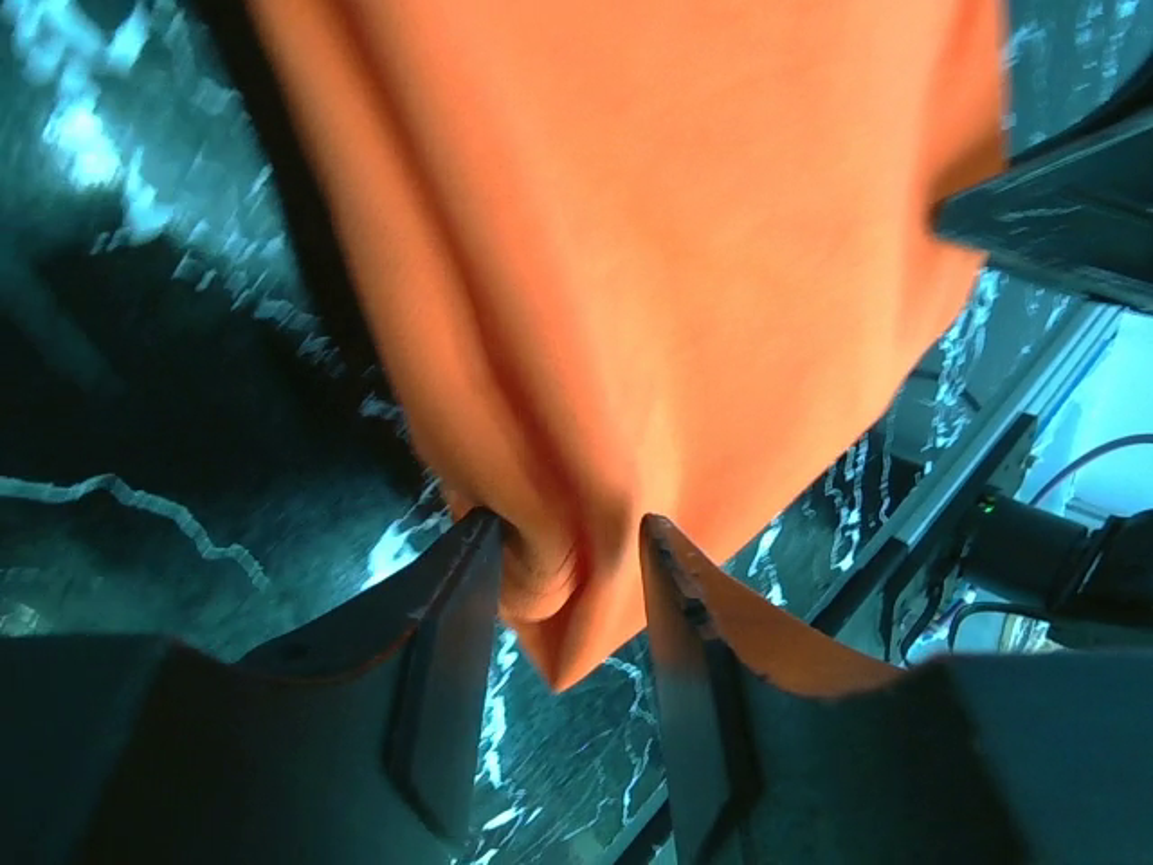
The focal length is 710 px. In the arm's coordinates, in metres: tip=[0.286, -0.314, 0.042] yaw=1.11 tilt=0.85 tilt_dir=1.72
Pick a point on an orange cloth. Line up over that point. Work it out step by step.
Orange cloth: pixel (654, 274)
Where the gripper would land: (570, 530)
Gap right in the picture ≈ 0.033 m
Gap up in the picture ≈ 0.048 m
Picture right, in the arm's axes = (cos(yaw), sin(yaw)) = (cos(1.11), sin(1.11)) = (0.445, 0.896)
Picture up, in the arm's axes = (-sin(yaw), cos(yaw)) = (-0.896, 0.445)
Move = gap right × picture right + gap up × picture up = 0.033 × (0.445, 0.896) + 0.048 × (-0.896, 0.445) = (-0.028, 0.051) m
New position = tip + move = (0.286, -0.314) + (-0.028, 0.051) = (0.258, -0.263) m
Distance to move = √((-0.028)² + 0.051²) = 0.058 m
Lined up to begin with (within 0.02 m)? 0.058 ≥ 0.02, so no
